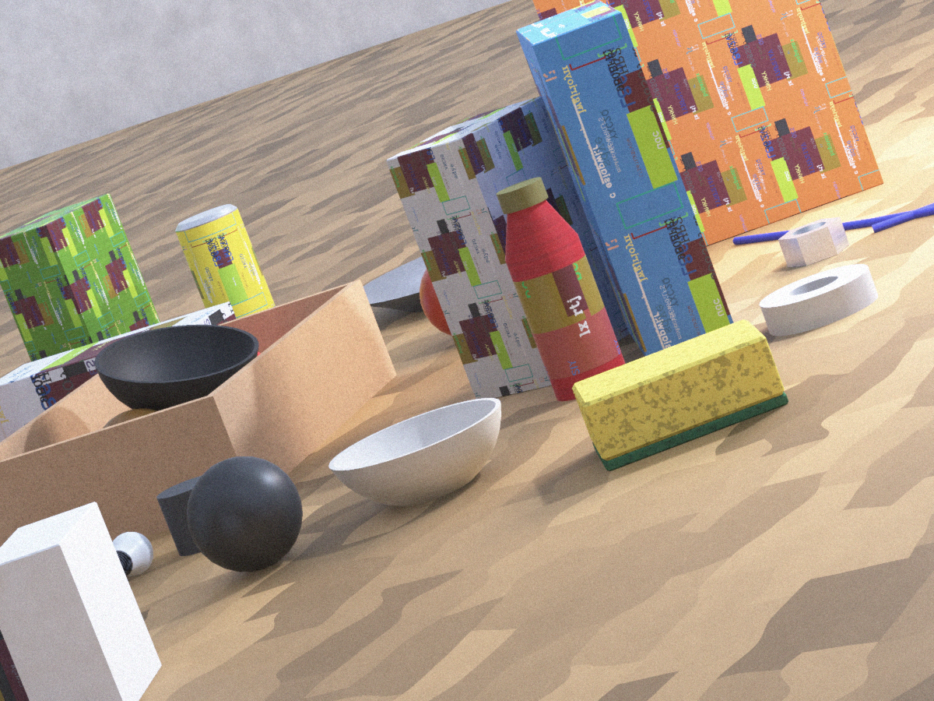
The distance from the bulb located at (134, 552) to the bowl located at (173, 364) is 0.3 m.
In this image, the depth of the point at (707, 160) is roughly 2.3 m.
The camera sees the bulb located at (134, 552) at a depth of 1.9 m.
Seen from the camera, the nut located at (813, 242) lies further off than the point at (389, 666) by about 0.6 m.
Of the point at (700, 261) and the point at (96, 342), the one in front from the camera's view is the point at (700, 261).
